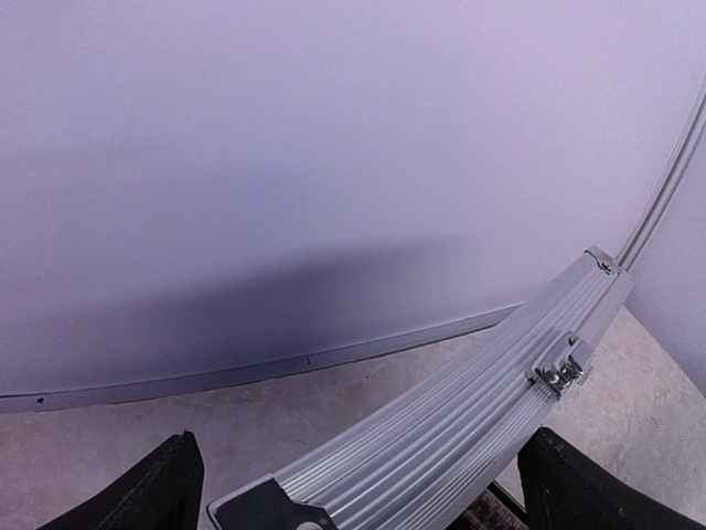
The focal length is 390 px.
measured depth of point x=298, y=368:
38.9 cm
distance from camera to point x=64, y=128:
17.4 cm
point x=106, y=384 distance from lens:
31.3 cm
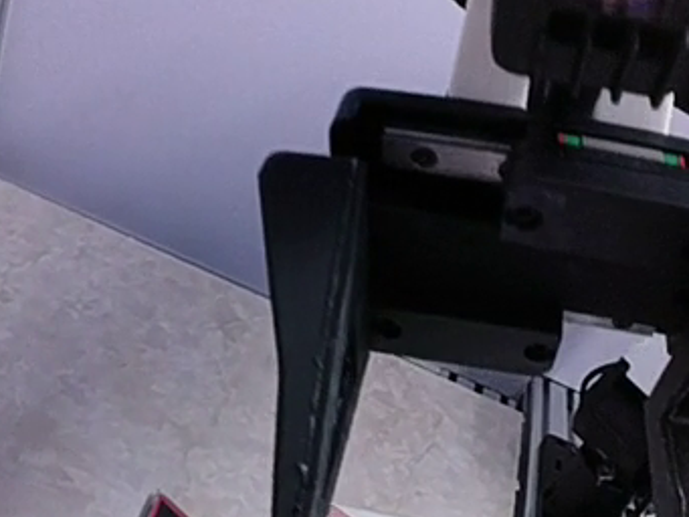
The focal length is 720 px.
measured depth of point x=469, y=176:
15.8 cm
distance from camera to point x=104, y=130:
77.9 cm
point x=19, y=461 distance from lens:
42.2 cm
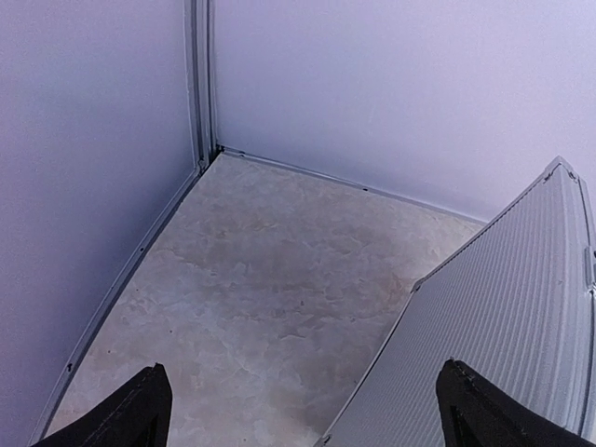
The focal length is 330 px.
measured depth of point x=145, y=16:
28.6 cm
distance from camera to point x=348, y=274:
38.7 cm
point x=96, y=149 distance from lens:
29.1 cm
